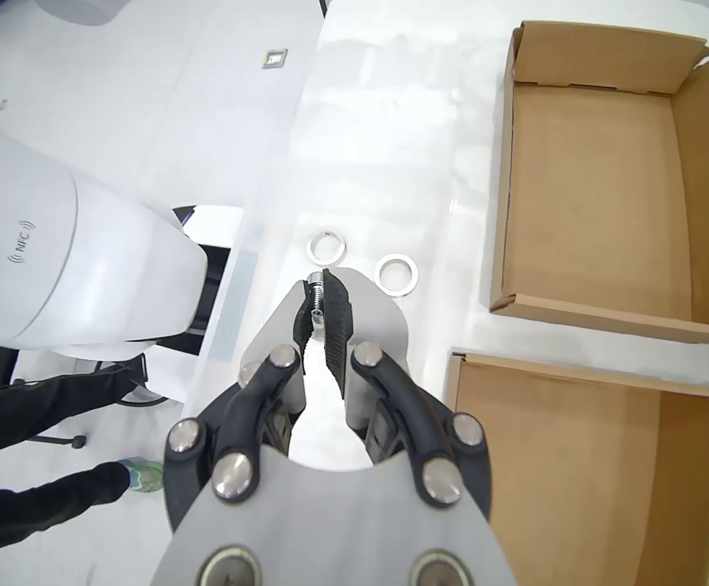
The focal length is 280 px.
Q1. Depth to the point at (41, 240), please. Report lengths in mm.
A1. 226 millimeters

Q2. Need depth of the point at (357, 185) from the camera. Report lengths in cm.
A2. 35 centimeters

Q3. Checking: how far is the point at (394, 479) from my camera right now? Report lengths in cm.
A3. 6 centimeters

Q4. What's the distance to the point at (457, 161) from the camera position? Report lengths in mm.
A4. 336 millimeters

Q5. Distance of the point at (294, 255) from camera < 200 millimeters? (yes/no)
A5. no

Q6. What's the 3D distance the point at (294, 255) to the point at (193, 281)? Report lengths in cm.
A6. 17 centimeters

